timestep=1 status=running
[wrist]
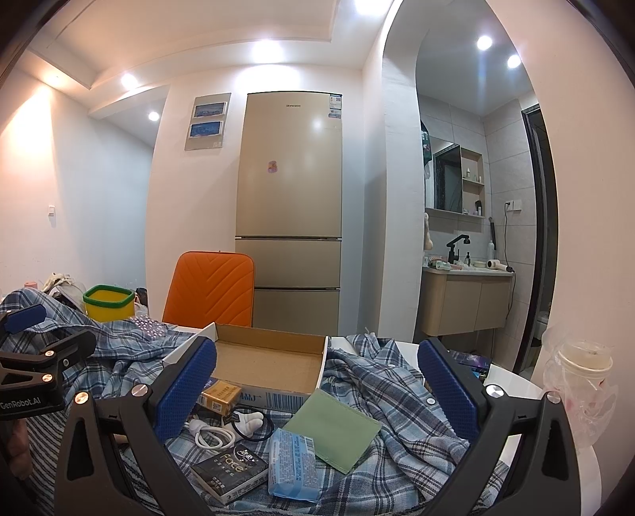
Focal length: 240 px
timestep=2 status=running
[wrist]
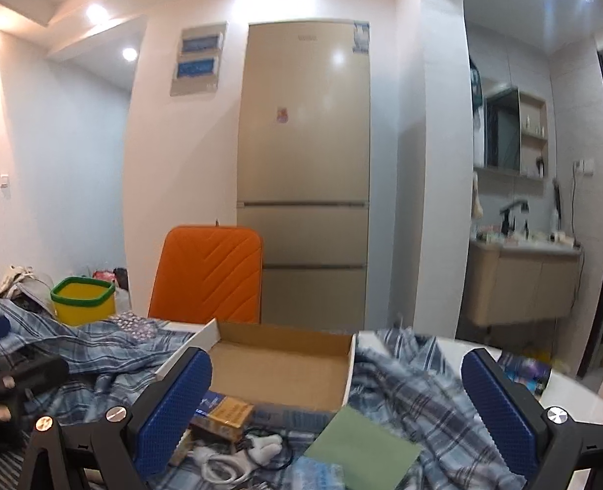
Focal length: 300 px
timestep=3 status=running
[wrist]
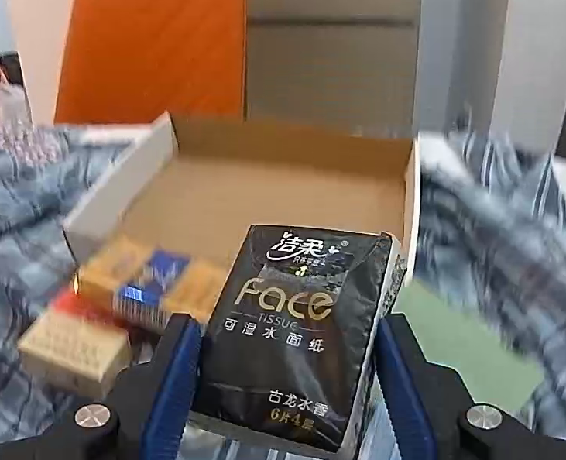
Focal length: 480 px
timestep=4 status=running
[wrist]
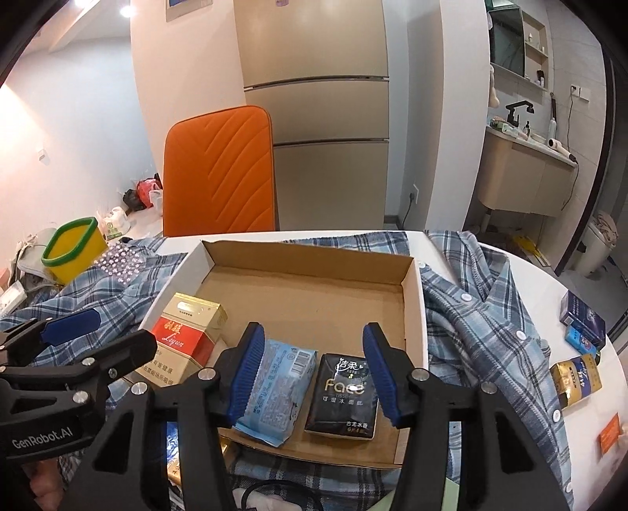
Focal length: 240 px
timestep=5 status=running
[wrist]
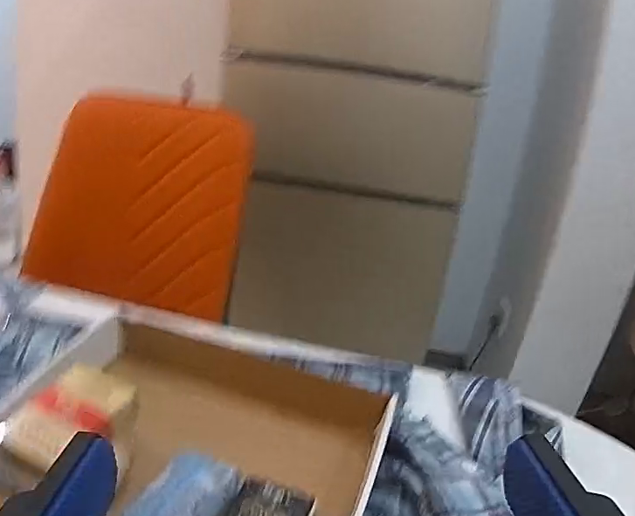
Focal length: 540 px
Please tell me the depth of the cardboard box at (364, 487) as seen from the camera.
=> I'd say 30.1 centimeters.
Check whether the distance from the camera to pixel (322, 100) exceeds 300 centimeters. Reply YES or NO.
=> NO.
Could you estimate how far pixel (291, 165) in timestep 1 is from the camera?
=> Depth: 112.1 centimeters.
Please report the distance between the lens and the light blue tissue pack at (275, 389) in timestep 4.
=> 15.4 centimeters, roughly.
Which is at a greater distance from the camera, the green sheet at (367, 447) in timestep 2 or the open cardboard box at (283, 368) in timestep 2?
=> Farther: the open cardboard box
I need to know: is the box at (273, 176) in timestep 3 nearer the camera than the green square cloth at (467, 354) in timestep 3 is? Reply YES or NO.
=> NO.
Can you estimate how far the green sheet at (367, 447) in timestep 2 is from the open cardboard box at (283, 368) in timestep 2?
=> Close to 21.1 centimeters.
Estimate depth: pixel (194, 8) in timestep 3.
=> Depth: 64.5 centimeters.
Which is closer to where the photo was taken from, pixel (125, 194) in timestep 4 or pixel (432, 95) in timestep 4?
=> Pixel (432, 95) in timestep 4 is in front.
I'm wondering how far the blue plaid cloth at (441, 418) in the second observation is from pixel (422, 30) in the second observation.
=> roughly 152.3 centimeters
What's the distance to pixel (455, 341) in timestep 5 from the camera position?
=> I'd estimate 179.1 centimeters.
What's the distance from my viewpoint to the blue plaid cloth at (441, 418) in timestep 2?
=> About 26.4 centimeters from the camera.
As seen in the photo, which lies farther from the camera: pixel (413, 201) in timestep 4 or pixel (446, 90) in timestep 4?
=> Pixel (413, 201) in timestep 4 is further.
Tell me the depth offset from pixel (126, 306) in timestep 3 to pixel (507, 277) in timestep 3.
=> 5.1 centimeters farther.
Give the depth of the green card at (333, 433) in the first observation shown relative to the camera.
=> That's 22.1 centimeters.
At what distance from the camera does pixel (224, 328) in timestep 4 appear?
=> 22.3 centimeters from the camera.
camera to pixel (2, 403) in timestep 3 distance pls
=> Estimated at 24.3 centimeters.
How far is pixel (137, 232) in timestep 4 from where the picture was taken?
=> Depth: 191.6 centimeters.
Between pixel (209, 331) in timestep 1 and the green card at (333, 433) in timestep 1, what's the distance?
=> My estimate is 33.2 centimeters.
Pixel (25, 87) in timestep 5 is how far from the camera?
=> 161.4 centimeters, roughly.
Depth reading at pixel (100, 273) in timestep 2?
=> Looks like 260.2 centimeters.
